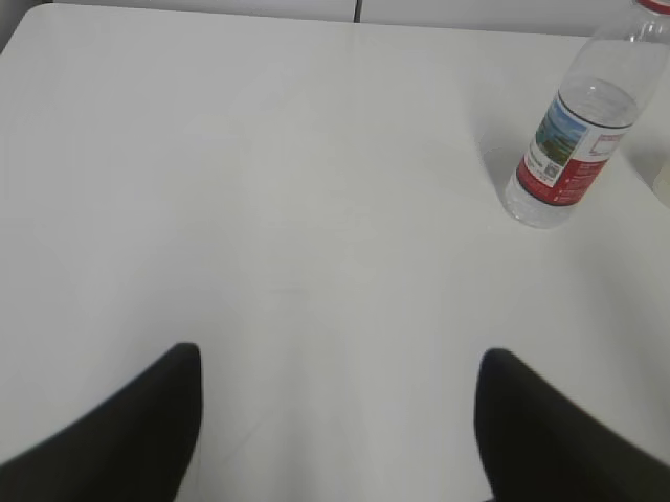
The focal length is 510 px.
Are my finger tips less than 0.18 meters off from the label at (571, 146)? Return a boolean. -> False
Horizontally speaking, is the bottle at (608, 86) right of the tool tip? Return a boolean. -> True
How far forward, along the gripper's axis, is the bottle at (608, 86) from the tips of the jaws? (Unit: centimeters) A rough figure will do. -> 27 centimeters.
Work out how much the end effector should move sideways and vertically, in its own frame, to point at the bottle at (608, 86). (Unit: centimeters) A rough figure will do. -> 18 centimeters to the right and 4 centimeters up.
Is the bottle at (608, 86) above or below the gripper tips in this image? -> Above.
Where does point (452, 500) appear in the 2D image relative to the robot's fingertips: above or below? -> Below.
